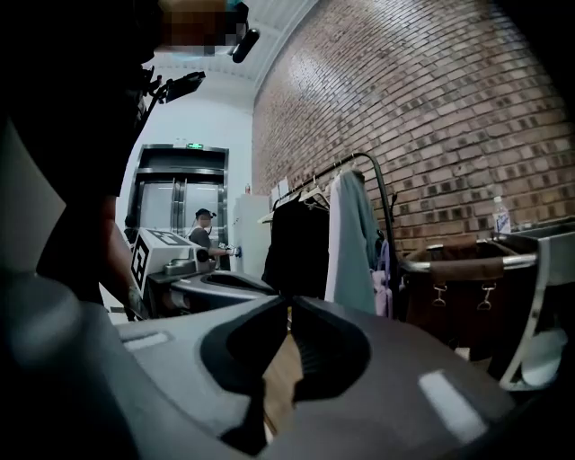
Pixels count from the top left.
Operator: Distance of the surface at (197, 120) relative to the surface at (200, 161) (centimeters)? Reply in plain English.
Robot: The segment joining the surface at (200, 161) and the surface at (197, 120) has a length of 112.4 centimeters.
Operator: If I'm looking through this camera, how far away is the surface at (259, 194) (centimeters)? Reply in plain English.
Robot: From the viewpoint of this photo, the surface at (259, 194) is 241.5 centimeters away.
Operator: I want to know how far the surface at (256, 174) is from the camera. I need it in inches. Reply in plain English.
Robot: The surface at (256, 174) lies at roughly 101.2 inches from the camera.
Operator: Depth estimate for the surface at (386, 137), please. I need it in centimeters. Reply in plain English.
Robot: The camera is separated from the surface at (386, 137) by 59.5 centimeters.
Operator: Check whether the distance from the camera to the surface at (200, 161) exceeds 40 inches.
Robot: Yep
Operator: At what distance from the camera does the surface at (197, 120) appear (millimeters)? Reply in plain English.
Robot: The surface at (197, 120) is at a depth of 2320 millimeters.
